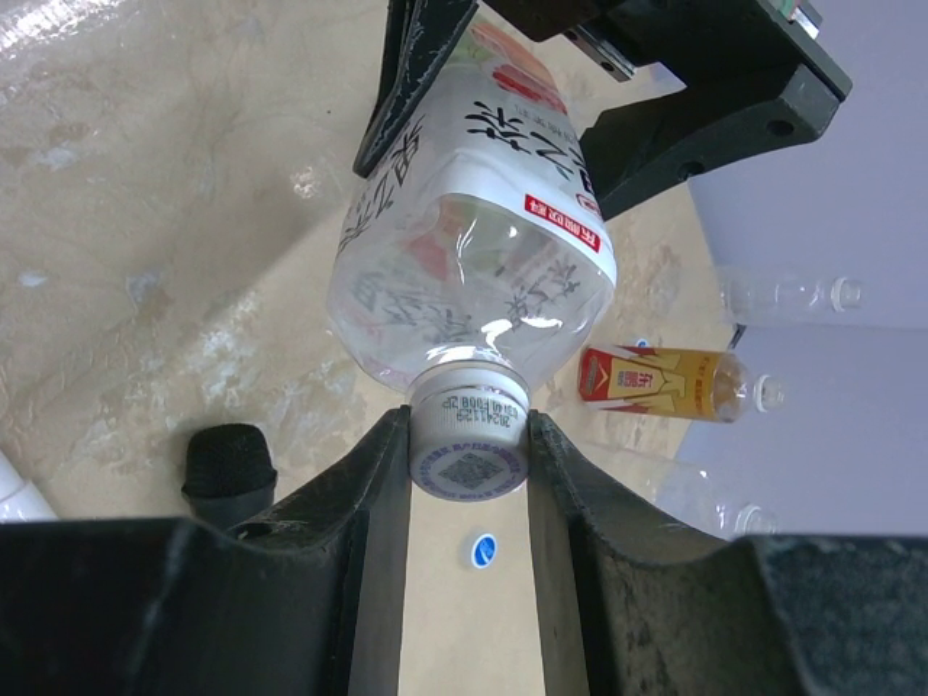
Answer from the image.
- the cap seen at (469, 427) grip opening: 3 cm
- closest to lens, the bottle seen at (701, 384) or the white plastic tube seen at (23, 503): The white plastic tube
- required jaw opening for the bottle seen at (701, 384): 6 cm
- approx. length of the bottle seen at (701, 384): 18 cm
